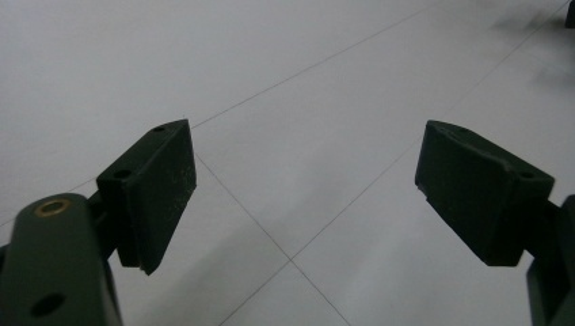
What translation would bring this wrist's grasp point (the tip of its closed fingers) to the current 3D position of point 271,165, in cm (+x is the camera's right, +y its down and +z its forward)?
(-1.3, 0.6, 5.3)

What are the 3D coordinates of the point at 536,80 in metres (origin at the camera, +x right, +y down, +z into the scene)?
(0.218, -0.072, 0.256)

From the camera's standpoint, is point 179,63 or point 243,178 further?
point 179,63

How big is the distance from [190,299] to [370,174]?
11.1 cm

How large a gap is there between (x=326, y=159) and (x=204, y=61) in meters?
0.113

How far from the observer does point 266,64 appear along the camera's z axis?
8.43 inches

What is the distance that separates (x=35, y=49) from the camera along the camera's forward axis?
0.192m

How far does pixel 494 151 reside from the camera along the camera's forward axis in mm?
79

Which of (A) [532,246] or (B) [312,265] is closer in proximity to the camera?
(A) [532,246]

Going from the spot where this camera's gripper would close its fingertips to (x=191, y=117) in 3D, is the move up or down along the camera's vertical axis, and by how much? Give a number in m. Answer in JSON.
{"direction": "up", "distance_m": 0.022}

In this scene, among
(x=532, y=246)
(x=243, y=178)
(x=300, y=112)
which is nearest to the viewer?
(x=532, y=246)

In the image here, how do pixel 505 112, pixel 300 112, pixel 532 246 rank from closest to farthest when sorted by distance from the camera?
pixel 532 246 → pixel 300 112 → pixel 505 112

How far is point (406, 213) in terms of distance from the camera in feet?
0.508

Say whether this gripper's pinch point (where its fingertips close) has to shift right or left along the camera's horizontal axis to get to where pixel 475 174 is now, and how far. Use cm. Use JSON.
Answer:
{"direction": "right", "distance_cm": 4.6}

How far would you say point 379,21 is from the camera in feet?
0.912

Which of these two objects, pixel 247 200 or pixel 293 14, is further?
pixel 293 14

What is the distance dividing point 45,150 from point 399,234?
0.603 feet

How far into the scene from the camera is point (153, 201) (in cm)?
7.6

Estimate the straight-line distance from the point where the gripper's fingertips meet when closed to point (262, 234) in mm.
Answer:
50

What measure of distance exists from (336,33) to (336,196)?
0.539ft

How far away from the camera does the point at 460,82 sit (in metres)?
0.238

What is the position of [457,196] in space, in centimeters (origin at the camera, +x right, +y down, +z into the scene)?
(5.0, 1.0, 8.5)

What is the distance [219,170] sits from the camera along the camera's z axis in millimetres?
154

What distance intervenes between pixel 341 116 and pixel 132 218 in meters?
0.148

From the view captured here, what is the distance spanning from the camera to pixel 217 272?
12.3 cm

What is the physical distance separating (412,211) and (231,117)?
116 millimetres

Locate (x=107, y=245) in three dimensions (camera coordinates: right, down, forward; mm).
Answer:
(-43, 20, 71)
